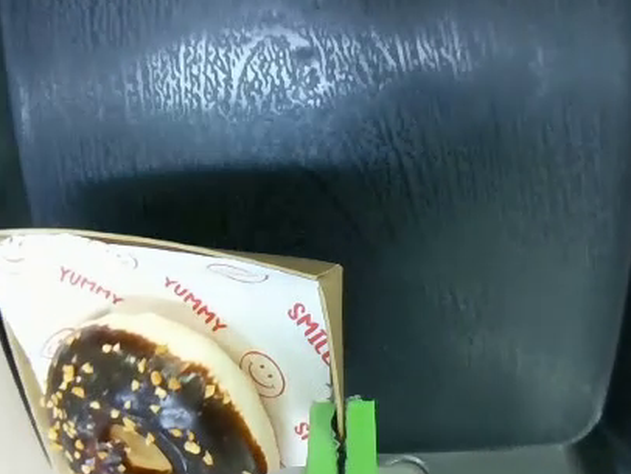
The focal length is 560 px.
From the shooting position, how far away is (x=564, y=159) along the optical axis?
0.638 ft

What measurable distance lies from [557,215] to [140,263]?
0.491 feet

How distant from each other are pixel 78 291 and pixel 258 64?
99 millimetres

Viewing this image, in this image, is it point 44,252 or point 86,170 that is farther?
point 86,170

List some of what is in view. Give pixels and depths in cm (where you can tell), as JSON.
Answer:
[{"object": "black tray", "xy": [347, 98], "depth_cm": 19.6}, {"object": "glossy sprinkled chocolate ring donut", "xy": [149, 420]}]

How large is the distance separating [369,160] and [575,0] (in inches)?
3.79

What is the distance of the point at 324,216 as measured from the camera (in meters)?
0.211

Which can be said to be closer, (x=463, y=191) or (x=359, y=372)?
(x=463, y=191)

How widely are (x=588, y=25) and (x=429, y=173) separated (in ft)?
0.266

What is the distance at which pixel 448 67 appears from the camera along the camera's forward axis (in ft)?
0.617

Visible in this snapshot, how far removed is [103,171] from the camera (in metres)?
0.213

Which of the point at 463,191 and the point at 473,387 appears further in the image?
the point at 473,387

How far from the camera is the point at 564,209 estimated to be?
0.201 metres

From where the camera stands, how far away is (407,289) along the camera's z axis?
0.219m

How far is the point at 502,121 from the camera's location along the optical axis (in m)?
0.193

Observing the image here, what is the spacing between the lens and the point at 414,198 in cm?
20.6

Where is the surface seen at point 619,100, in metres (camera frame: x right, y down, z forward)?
(0.111, -0.052, 0.184)

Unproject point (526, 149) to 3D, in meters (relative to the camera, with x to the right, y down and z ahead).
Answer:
(0.076, -0.033, 0.195)
